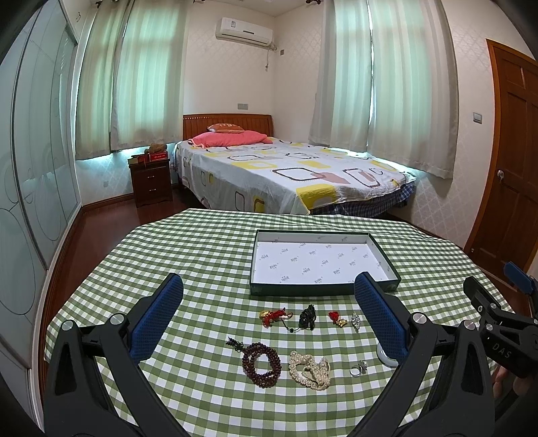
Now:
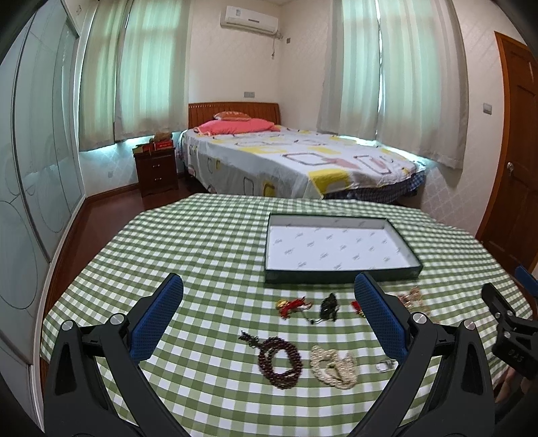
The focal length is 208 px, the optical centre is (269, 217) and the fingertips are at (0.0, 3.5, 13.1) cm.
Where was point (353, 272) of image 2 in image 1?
[333, 285]
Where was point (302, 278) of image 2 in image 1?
[285, 291]
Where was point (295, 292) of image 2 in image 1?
[277, 303]
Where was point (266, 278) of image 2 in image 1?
[251, 291]
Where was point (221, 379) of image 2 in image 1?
[210, 378]
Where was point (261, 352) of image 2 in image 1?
[245, 355]
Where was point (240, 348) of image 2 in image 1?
[227, 352]
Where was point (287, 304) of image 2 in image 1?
[269, 314]
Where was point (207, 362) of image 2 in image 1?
[199, 364]
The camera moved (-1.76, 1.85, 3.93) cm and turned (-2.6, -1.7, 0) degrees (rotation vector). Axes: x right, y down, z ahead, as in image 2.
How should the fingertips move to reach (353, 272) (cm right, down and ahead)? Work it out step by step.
Match in image 1: (333, 285)
Lens distortion: too large to triangulate
Depth by eye ≈ 33.2 cm
Right of the camera ≈ 14.7 cm
Down from the camera ≈ 9.7 cm
Offset = (right, down, depth) − fingertips = (14.7, 9.7, 33.2) − (0.0, 3.5, 13.1) = (14.7, 6.2, 20.1) cm
Is that point where the fingertips would close? no
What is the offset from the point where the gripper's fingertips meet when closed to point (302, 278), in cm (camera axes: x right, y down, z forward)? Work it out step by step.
Match in image 1: (285, 291)
Lens distortion: too large to triangulate
Depth by eye ≈ 34.2 cm
Right of the camera ≈ 5.7 cm
Down from the camera ≈ 10.6 cm
Offset = (right, down, depth) − fingertips = (5.7, 10.6, 34.2) − (0.0, 3.5, 13.1) = (5.7, 7.1, 21.1) cm
Is that point where the fingertips would close? no
